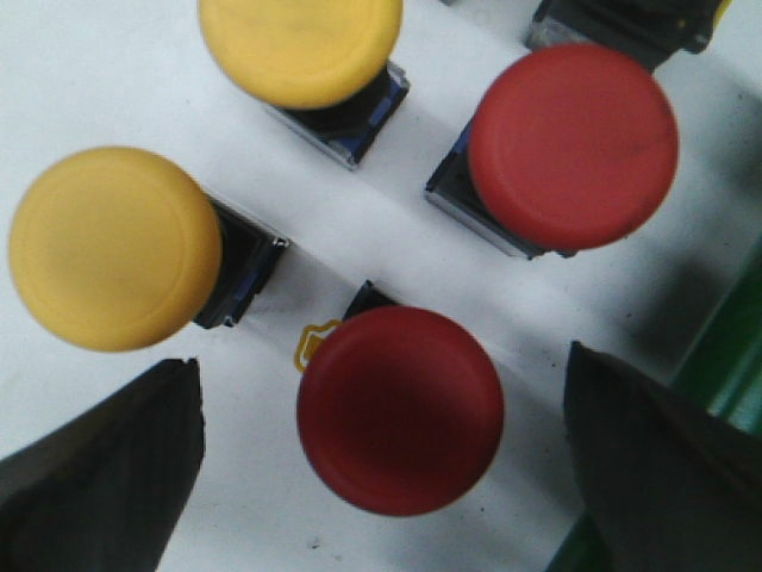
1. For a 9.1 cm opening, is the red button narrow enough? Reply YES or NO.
YES.
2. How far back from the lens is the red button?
Approx. 10.6 cm.
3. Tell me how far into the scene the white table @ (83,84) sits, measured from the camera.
Approx. 18.2 cm.
